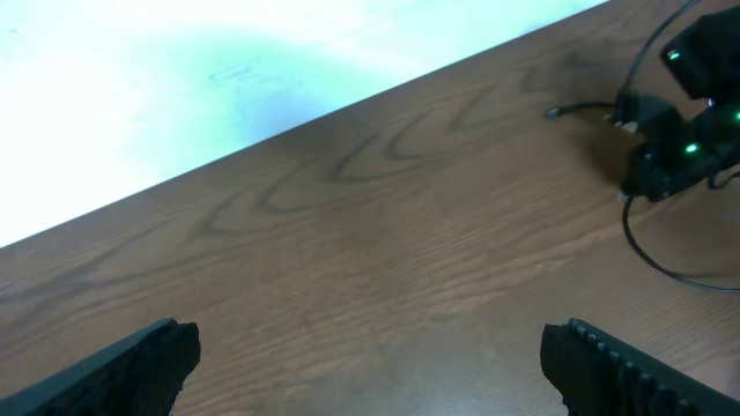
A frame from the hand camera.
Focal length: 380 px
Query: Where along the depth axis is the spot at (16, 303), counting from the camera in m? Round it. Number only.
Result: 0.52
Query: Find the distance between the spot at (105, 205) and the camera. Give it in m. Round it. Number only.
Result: 0.56
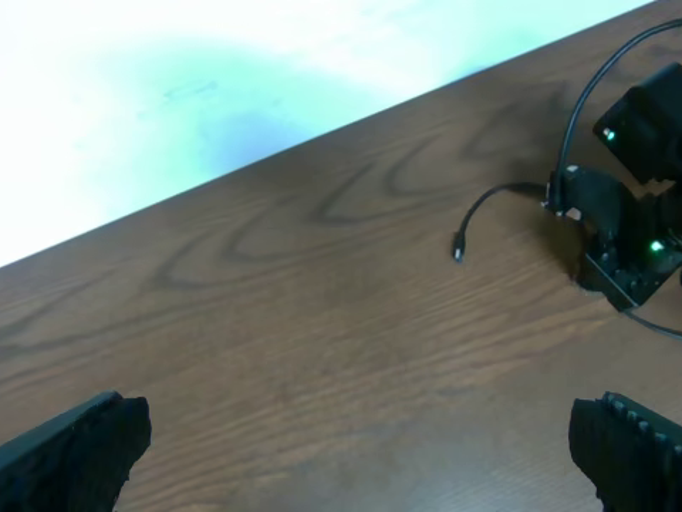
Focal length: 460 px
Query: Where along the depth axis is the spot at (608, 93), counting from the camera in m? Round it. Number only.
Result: 0.57
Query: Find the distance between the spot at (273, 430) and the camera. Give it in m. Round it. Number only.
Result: 0.48
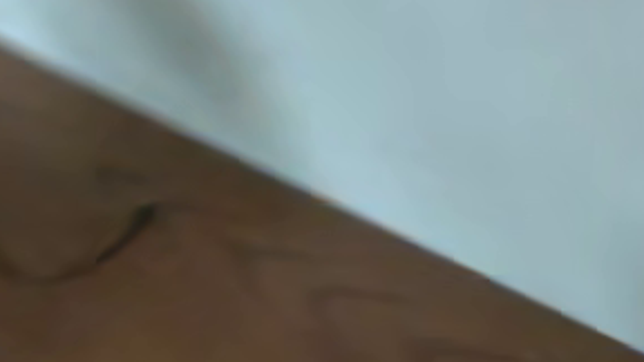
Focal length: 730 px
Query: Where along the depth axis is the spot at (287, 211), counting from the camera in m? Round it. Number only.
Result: 0.76
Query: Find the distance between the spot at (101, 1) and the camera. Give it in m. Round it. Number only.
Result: 0.74
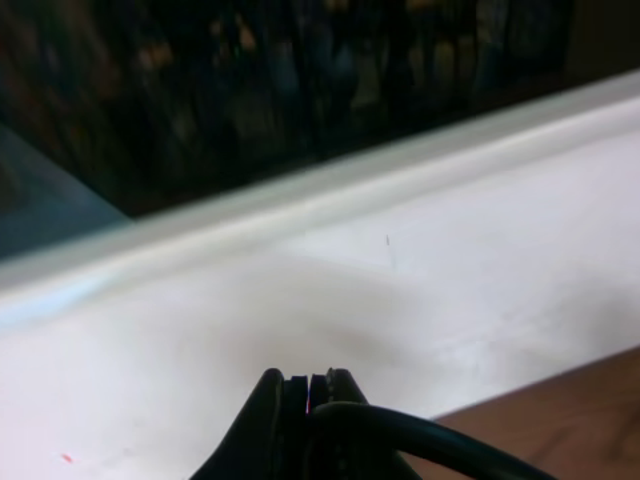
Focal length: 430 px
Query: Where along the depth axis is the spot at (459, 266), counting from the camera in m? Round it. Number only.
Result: 0.41
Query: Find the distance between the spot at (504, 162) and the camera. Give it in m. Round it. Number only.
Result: 0.35
